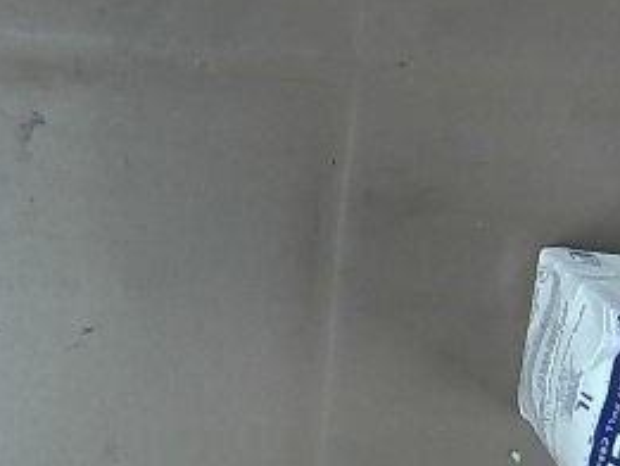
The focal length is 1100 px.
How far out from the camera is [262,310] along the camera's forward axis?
43.4 centimetres

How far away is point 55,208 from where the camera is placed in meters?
0.42

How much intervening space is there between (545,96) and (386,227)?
0.08m

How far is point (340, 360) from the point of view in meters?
0.44

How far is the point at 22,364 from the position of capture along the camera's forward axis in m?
0.43

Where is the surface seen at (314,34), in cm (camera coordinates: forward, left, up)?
(41.7, -0.2, 7.3)

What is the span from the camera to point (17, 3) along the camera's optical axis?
412mm

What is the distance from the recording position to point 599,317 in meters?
0.35

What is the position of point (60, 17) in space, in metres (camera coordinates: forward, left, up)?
(0.413, 0.092, 0.079)

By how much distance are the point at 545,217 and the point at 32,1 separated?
0.688 ft

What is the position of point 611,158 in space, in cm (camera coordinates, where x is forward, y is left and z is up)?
(42.8, -11.5, 2.8)

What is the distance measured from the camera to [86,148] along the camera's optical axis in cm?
42.1

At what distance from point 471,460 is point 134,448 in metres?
0.14

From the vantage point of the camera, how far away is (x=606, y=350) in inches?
13.21

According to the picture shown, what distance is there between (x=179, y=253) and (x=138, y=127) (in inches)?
1.99

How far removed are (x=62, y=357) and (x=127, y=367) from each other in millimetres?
26

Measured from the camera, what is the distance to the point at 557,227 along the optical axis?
432 mm

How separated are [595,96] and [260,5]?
130 mm
